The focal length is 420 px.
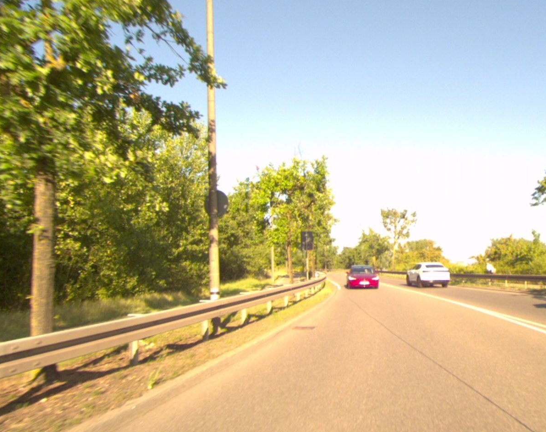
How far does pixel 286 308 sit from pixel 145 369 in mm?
7416

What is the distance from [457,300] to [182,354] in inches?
485

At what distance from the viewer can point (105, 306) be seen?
13771 millimetres

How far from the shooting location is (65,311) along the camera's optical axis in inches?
520

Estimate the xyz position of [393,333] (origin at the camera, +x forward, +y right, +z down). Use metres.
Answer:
(9.13, 2.80, 2.70)

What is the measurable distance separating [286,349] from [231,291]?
13.6 meters

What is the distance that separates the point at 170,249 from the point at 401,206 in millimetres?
36513

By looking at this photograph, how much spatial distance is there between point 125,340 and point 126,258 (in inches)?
447

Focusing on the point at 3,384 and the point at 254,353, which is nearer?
the point at 3,384

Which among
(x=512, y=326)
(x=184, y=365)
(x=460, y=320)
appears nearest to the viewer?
(x=184, y=365)

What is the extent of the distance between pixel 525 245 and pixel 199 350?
99.5ft

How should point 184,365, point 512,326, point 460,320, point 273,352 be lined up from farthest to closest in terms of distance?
1. point 460,320
2. point 512,326
3. point 273,352
4. point 184,365

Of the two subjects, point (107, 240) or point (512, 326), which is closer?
point (512, 326)

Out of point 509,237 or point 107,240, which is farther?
point 509,237

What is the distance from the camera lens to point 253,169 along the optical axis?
17.4 m

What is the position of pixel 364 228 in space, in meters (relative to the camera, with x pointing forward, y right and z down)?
(75.86, 17.39, 2.15)

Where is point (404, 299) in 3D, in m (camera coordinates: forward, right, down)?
(17.36, 5.82, 3.62)

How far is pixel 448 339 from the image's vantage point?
7.99m

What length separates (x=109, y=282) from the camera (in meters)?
16.3

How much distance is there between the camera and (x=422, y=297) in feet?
58.9

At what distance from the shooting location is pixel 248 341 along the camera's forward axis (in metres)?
8.48

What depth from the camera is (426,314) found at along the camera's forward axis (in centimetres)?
1215

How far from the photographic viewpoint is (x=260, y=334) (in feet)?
30.5
